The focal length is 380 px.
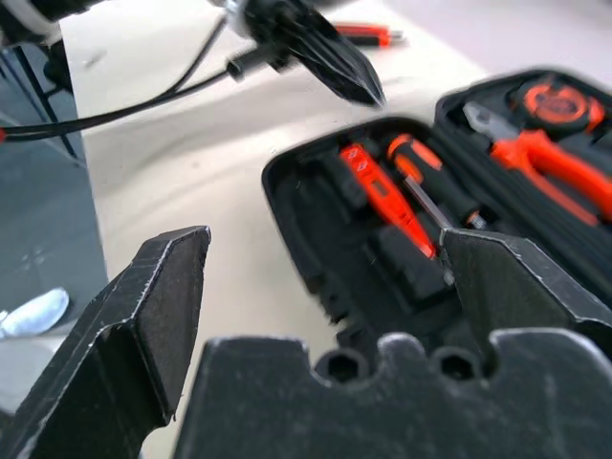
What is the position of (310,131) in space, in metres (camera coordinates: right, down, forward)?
(0.008, -0.087, 0.343)

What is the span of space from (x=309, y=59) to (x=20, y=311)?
1151 mm

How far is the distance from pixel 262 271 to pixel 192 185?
0.347ft

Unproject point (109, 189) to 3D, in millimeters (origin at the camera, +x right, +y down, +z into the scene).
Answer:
(-160, -31, 313)

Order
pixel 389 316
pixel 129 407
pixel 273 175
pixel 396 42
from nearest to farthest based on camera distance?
pixel 129 407 → pixel 389 316 → pixel 273 175 → pixel 396 42

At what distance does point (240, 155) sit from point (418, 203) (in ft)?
0.516

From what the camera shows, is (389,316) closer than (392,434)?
No

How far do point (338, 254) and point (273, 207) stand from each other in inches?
2.10

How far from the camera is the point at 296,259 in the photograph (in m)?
0.230

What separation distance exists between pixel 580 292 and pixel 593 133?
0.949 ft

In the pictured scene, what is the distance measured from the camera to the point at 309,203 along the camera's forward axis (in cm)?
27.5

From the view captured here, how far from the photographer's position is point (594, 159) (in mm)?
262

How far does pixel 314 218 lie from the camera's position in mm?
266

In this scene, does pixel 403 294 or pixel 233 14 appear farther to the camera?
pixel 233 14

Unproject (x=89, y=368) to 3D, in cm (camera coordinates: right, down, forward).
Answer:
(-3.1, 2.1, 5.4)

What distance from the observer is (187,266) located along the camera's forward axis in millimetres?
85

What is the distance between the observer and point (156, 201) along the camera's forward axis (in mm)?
301

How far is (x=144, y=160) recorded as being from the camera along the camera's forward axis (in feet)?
1.090

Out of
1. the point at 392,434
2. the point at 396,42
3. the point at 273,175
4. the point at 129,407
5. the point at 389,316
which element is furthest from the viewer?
the point at 396,42

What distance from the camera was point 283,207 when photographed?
0.269 metres

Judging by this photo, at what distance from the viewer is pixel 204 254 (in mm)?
100

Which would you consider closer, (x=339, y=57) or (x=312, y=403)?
(x=312, y=403)
